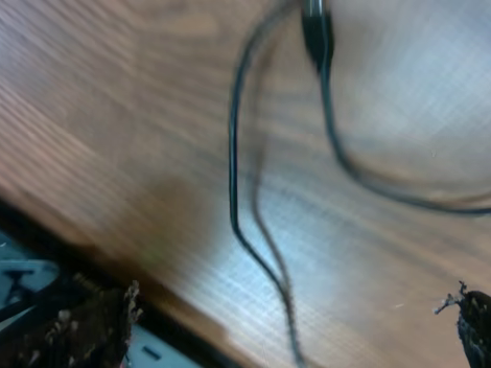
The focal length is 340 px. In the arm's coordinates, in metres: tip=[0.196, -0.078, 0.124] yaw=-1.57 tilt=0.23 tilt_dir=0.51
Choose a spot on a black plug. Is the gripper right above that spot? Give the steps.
Black plug: at (318, 21)
Going straight down, the gripper lands at: (318, 188)
Error right in the image ≈ -0.003 m
Error up in the image ≈ 0.101 m
Image right, in the arm's axes = (cos(yaw), sin(yaw)) = (cos(-1.57), sin(-1.57)) = (0.001, -1.000)
Image up, in the arm's axes = (-sin(yaw), cos(yaw)) = (1.000, 0.001)
Move = error right × image right + error up × image up = -0.003 × (0.001, -1.000) + 0.101 × (1.000, 0.001) = (0.101, 0.003) m
New position = tip + move = (0.196, -0.078) + (0.101, 0.003) = (0.297, -0.075) m
Distance to move = √(0.101² + 0.003²) = 0.101 m
Lined up (within 0.02 m)? 0.101 ≥ 0.02, so no
